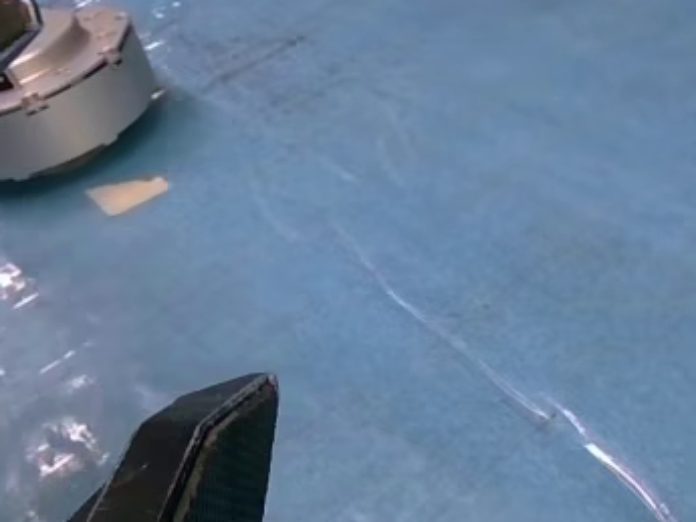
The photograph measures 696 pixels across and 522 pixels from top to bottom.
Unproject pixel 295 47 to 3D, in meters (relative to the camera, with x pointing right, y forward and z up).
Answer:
(-0.023, 0.378, 0.097)

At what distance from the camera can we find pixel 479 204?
25.2cm

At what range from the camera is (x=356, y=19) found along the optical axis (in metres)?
0.388

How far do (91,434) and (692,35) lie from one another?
25.6 cm

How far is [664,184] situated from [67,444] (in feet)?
0.606

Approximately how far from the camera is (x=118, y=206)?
0.989 ft

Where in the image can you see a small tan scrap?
(128, 196)

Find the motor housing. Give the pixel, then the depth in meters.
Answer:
(53, 93), 0.308 meters

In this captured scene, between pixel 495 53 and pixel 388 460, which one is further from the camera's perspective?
pixel 495 53

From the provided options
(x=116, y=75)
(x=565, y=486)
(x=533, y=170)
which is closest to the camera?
(x=565, y=486)

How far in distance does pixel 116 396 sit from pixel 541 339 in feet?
0.377

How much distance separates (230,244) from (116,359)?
0.055m

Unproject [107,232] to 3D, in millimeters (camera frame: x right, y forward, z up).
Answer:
(-83, 289, 9)

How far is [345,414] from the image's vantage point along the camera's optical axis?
0.194 m

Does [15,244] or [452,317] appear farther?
[15,244]

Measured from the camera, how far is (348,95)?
0.330 m

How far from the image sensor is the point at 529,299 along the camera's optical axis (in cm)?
21.2

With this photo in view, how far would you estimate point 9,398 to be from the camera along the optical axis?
0.758 feet

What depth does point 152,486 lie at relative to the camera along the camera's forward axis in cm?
7.2
